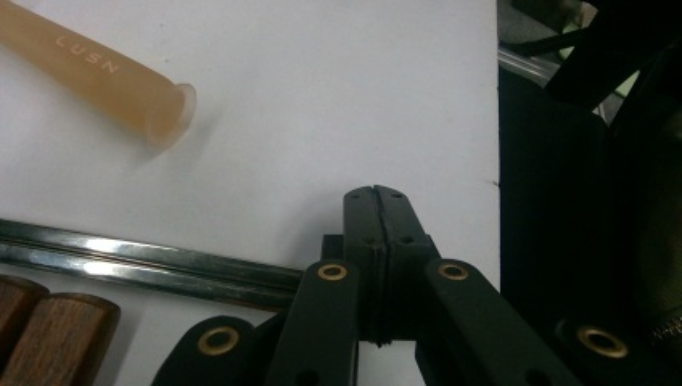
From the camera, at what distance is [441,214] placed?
0.124m

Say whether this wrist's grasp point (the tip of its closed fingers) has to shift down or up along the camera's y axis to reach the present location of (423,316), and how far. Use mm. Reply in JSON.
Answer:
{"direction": "down", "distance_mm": 17}

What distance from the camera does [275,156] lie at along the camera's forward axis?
11.7 cm

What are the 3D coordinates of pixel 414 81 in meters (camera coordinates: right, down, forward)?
(0.031, -0.047, 0.148)

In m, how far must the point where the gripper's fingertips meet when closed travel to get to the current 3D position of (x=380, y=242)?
0.039

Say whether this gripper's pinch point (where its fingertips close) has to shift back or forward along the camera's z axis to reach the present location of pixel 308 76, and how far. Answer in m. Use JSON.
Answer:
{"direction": "forward", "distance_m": 0.021}

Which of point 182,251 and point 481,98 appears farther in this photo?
point 481,98

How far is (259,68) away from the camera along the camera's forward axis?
13.1 centimetres

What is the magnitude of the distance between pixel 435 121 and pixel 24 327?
0.454ft

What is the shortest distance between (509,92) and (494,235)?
0.171 meters

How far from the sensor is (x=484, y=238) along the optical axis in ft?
0.410

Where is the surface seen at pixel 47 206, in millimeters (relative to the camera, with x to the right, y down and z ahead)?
(-80, 4, 94)

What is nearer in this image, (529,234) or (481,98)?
(481,98)

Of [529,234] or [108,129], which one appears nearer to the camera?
[108,129]

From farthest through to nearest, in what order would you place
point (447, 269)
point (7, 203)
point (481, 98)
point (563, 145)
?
point (563, 145) → point (481, 98) → point (7, 203) → point (447, 269)

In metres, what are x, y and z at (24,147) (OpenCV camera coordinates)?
(-0.090, -0.013, 0.099)

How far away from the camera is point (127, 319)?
88 mm

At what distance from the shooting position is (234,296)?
0.096 meters

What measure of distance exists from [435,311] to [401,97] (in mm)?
101

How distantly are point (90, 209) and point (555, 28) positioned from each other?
145.8 centimetres

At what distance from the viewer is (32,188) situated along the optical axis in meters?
0.095

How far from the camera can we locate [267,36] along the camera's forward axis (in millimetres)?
138

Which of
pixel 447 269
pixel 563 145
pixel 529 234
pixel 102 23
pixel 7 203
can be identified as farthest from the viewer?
pixel 563 145

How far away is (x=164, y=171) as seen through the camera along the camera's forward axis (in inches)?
4.17

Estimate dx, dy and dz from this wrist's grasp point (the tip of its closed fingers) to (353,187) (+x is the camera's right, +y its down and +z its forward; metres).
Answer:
(-0.006, -0.009, 0.006)

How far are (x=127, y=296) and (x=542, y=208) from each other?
21.4 cm
